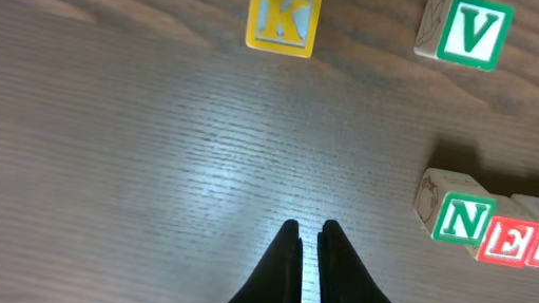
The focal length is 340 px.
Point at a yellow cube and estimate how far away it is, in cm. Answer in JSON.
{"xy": [285, 7], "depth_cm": 14.9}
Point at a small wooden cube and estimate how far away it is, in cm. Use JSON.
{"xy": [465, 26], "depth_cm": 15.4}
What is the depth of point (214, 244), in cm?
21.4
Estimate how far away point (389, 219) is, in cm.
21.5
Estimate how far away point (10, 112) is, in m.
0.185
